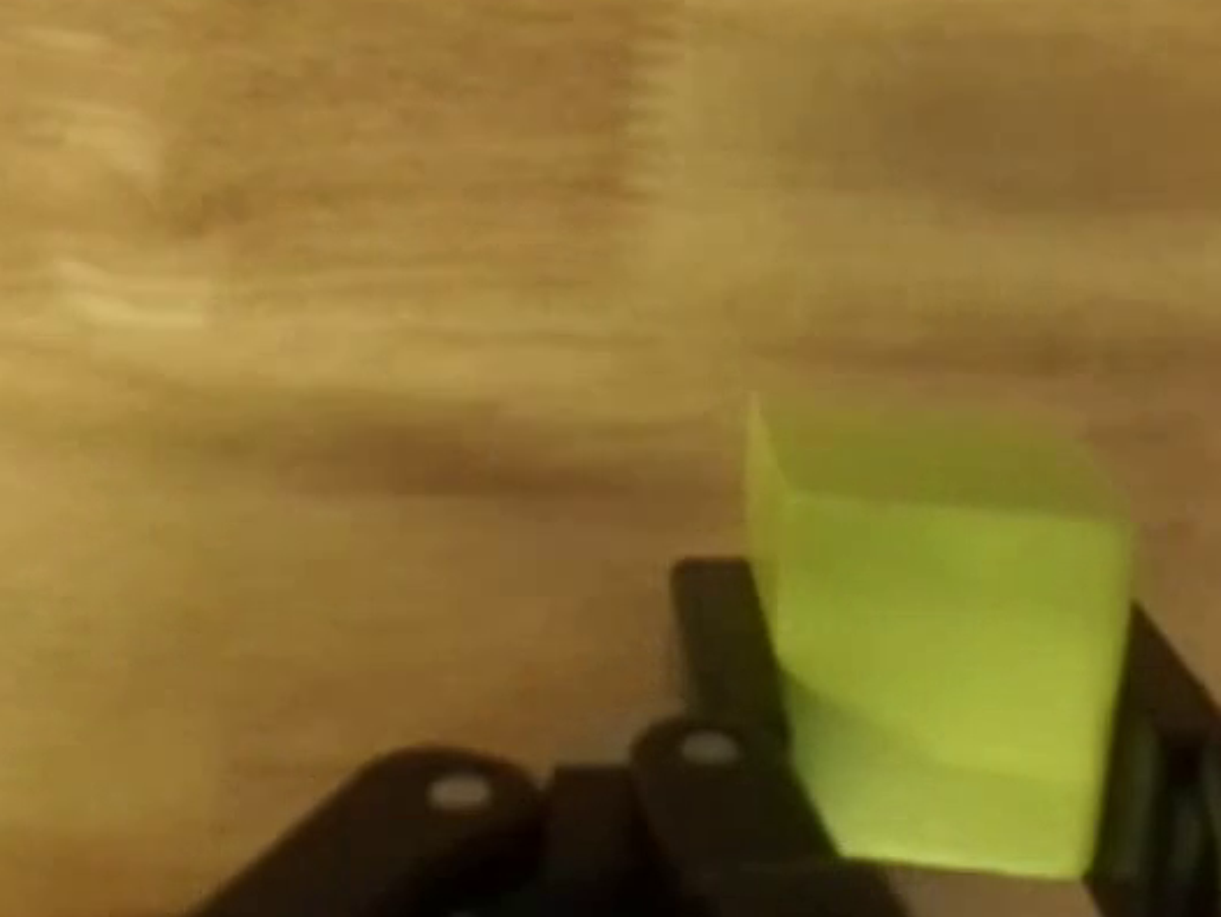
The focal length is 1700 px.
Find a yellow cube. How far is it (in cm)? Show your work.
Position in the image: (938, 532)
Edge pixels: (769, 631), (1121, 654)
Size in the image = sqrt((1121 - 769)**2 + (654 - 631)**2) = 353 px
Actual size ~ 3.0 cm
Distance from the camera = focal length * actual size / size in the image = 1700 * 3.0 / 353 = 14.4 cm
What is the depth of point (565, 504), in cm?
22.0
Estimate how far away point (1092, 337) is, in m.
0.210
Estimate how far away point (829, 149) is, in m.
0.201
